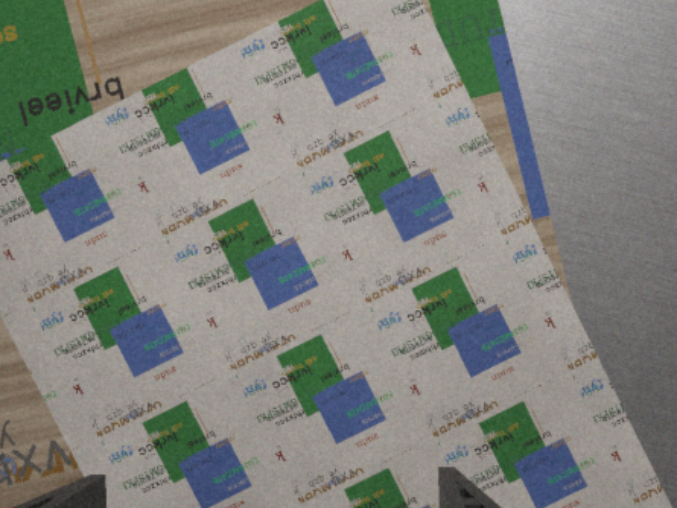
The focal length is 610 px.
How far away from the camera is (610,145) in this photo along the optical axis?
0.24 metres

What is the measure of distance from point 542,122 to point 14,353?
23.5 cm

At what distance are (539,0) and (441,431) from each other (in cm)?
17.9

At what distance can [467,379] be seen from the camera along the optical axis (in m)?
0.24

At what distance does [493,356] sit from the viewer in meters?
0.24

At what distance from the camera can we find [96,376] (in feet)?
0.85

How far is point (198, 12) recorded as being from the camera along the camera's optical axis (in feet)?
0.82

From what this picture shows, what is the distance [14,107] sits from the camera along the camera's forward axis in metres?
0.26

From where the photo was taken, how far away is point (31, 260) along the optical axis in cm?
25.8

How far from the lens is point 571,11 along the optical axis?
239 millimetres

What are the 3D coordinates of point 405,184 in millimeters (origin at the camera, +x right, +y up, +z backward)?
(27, 28, -245)

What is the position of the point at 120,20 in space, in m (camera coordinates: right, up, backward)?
(-0.087, 0.094, -0.252)

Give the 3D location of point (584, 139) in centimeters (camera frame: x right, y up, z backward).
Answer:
(10.0, 4.7, -24.0)

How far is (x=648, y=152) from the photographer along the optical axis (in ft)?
0.78

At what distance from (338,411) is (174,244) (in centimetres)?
9.5
